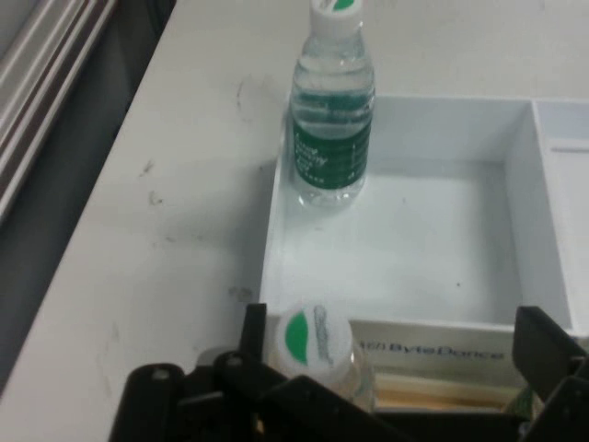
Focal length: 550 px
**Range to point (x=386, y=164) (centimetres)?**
50.6 centimetres

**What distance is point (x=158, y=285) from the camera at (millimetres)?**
451 millimetres

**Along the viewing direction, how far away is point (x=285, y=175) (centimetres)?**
45.3 centimetres

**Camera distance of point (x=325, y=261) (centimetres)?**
45.5 centimetres

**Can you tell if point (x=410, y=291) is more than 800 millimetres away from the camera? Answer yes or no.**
no

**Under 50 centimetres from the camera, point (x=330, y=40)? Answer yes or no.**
yes

